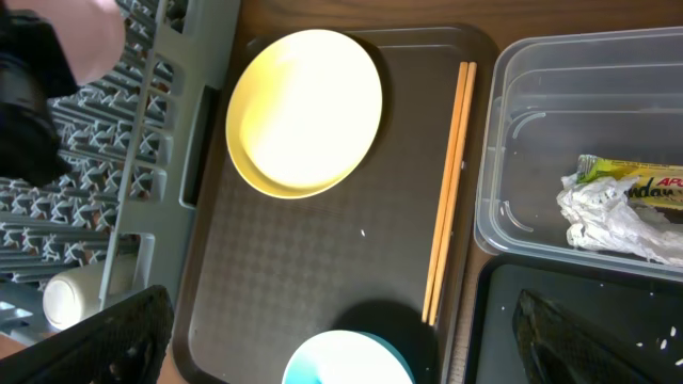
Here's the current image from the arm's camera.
Find the depth of the chopstick seen at (463,118). (in inches) Just the number.

12.4

how far is the brown tray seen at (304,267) away from the gripper tips
(in inches) Just the number.

10.6

You're trying to reach the chopstick seen at (463,118). Move left or right?

right

The gripper tips — how far from the yellow plate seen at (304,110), in inches? Just the number.

12.5

